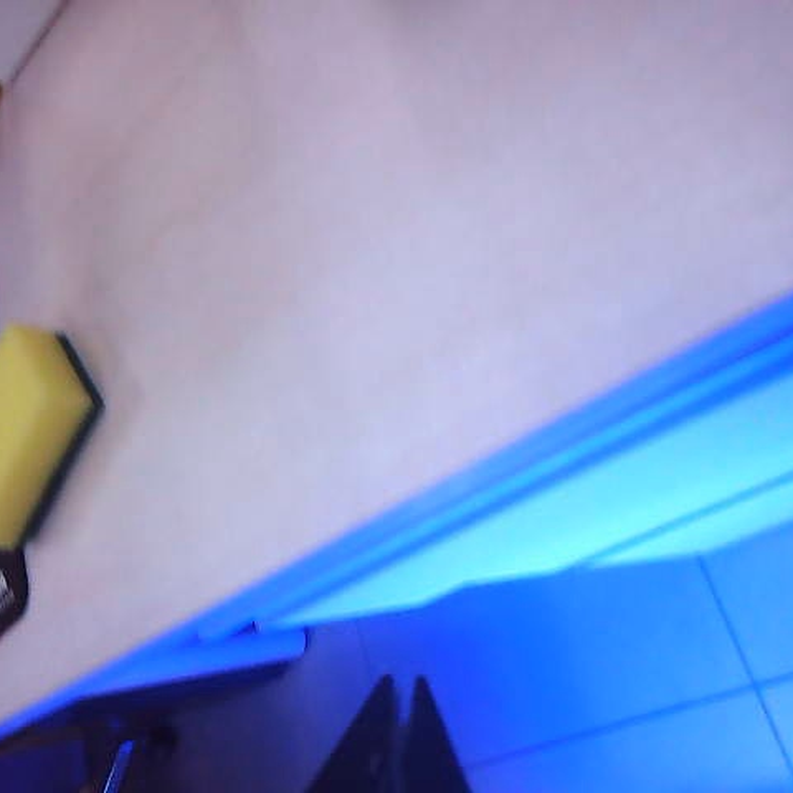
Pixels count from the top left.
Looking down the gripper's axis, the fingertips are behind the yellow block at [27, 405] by 24.7 centimetres.
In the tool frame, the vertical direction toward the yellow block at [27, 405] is down.
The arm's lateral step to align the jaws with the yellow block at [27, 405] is 21.5 centimetres left.
